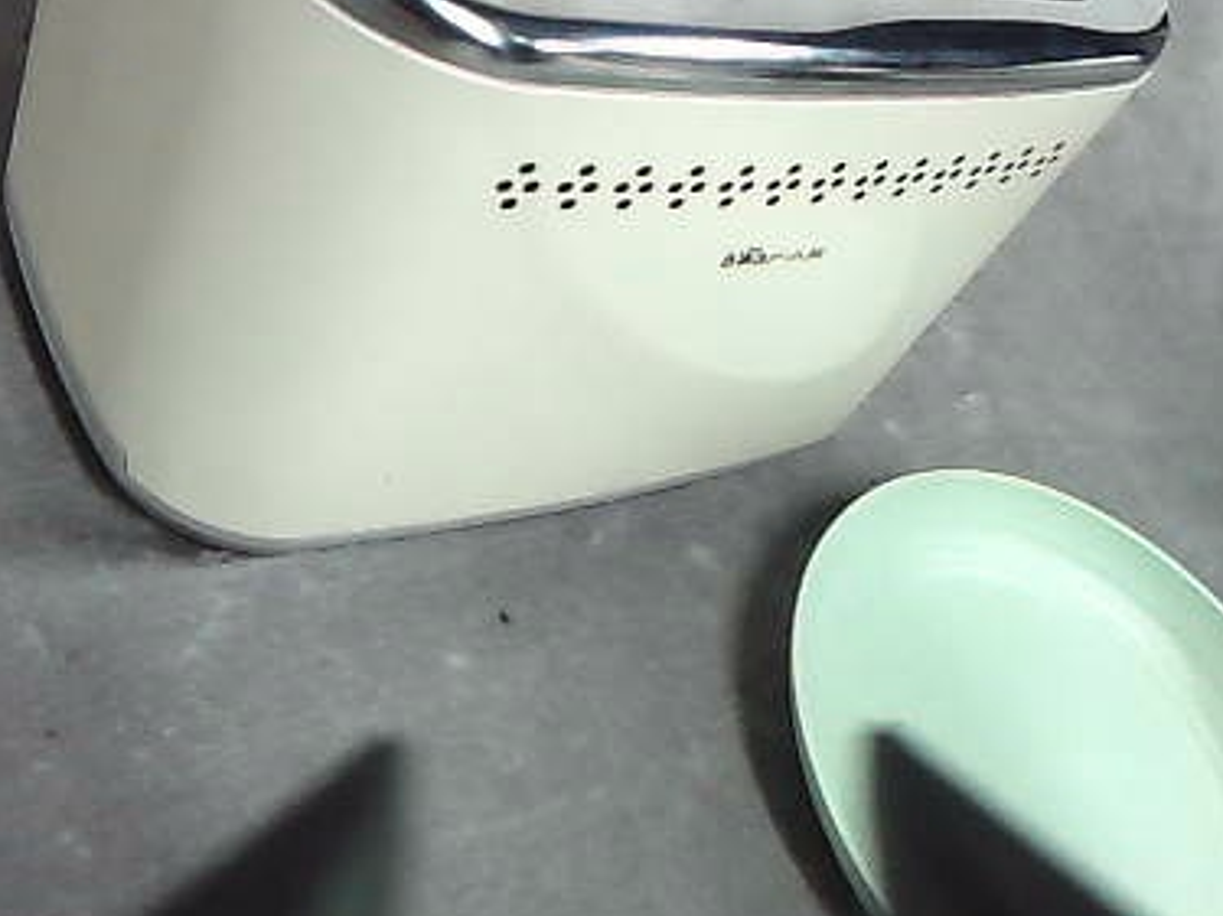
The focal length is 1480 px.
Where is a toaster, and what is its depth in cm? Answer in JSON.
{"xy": [435, 210], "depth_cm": 27.7}
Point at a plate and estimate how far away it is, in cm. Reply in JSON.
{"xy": [993, 624], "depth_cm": 48.0}
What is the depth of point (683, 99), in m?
0.278
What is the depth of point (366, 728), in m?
0.364
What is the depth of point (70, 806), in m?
0.323
